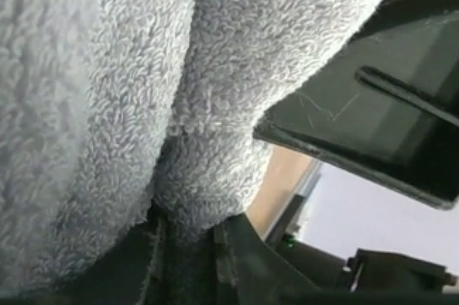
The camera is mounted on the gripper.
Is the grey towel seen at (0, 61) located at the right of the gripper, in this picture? no
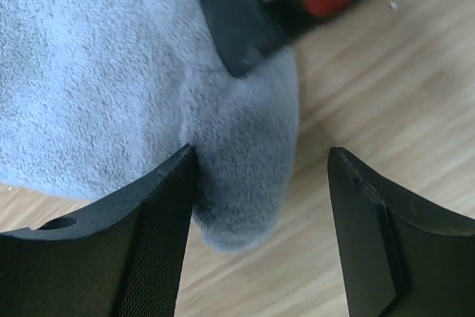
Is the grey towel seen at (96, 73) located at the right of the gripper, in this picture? no
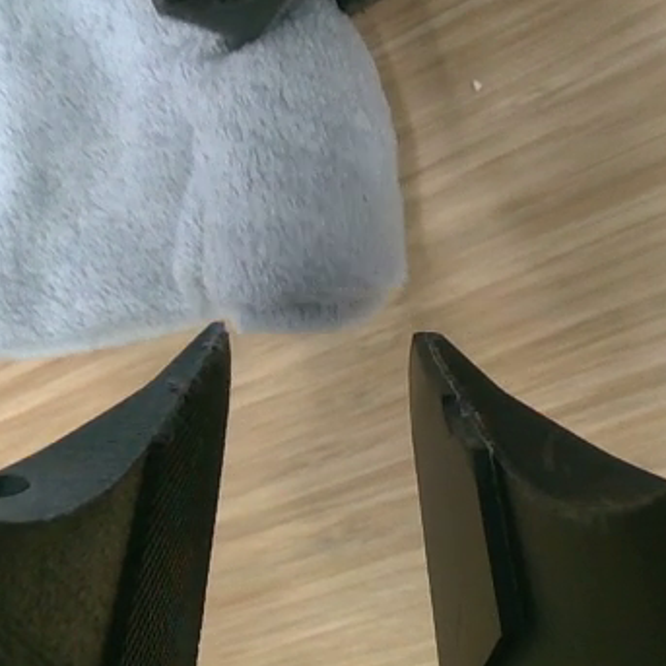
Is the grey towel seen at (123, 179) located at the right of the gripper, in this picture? no
